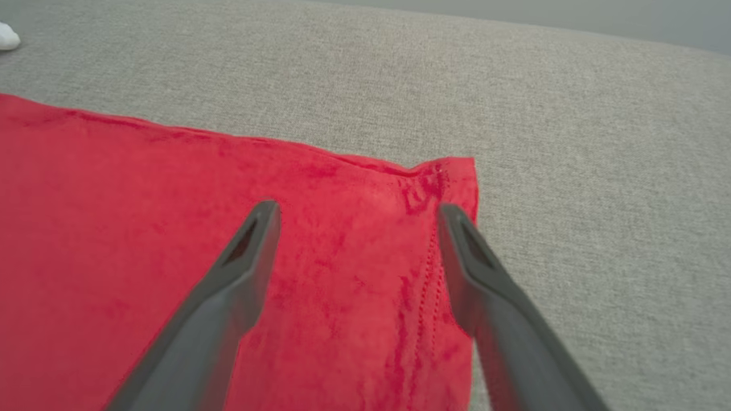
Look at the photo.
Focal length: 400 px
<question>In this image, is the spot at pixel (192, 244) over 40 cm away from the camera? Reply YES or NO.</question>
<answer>NO.</answer>
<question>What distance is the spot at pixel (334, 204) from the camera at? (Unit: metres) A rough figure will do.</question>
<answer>0.17 m.</answer>
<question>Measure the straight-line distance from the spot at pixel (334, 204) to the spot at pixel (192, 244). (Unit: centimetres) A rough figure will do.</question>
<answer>6 cm.</answer>
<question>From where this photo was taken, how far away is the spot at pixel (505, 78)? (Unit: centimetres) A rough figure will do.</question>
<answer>25 cm.</answer>
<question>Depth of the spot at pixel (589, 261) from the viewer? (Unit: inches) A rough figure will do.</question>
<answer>7 in.</answer>
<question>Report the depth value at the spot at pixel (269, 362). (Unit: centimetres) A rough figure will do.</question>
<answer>13 cm.</answer>
